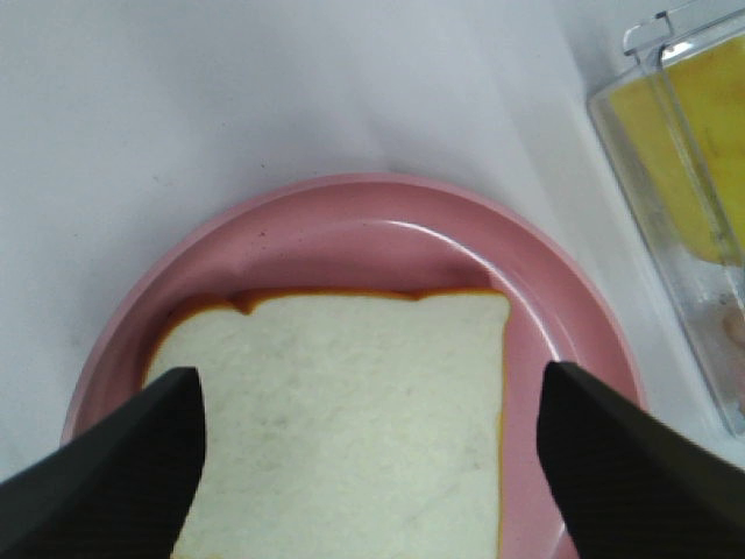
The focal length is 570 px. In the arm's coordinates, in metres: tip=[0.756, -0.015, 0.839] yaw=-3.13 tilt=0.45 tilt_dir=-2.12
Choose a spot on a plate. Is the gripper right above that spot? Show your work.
Plate: pixel (376, 232)
Going straight down, the gripper lands at: (307, 346)
Error right in the picture ≈ 0.029 m
Error up in the picture ≈ 0.042 m
Picture right, in the arm's axes = (cos(yaw), sin(yaw)) = (cos(-3.13), sin(-3.13)) = (-1.000, -0.012)
Picture up, in the arm's axes = (-sin(yaw), cos(yaw)) = (0.012, -1.000)
Move = error right × picture right + error up × picture up = 0.029 × (-1.000, -0.012) + 0.042 × (0.012, -1.000) = (-0.028, -0.042) m
New position = tip + move = (0.756, -0.015) + (-0.028, -0.042) = (0.728, -0.057) m
Distance to move = √((-0.028)² + (-0.042)²) = 0.050 m
Lined up (within 0.02 m)? 0.050 ≥ 0.02, so no
